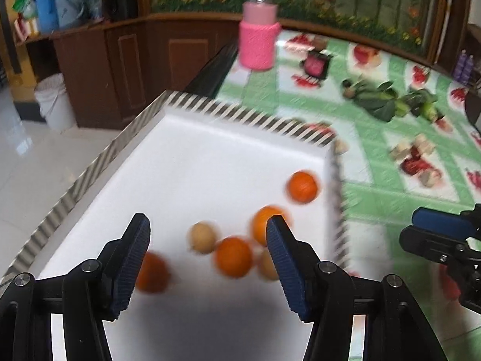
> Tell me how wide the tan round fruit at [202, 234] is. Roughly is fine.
0.02 m
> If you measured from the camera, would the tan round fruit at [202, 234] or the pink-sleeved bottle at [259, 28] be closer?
the tan round fruit
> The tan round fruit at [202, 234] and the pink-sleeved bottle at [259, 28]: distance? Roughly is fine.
0.41 m
